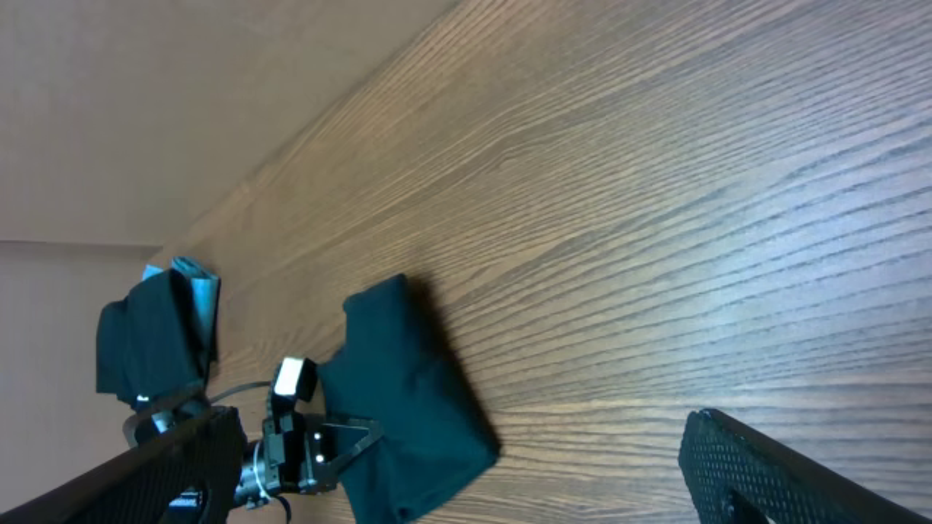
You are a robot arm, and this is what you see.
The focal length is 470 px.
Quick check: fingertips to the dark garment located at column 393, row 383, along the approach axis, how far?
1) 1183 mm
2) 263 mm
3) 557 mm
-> 2) 263 mm
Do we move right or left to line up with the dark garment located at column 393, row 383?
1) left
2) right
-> 1) left
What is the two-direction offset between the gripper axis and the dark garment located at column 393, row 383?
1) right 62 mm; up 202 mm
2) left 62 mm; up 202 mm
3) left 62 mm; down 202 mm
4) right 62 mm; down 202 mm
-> 3) left 62 mm; down 202 mm
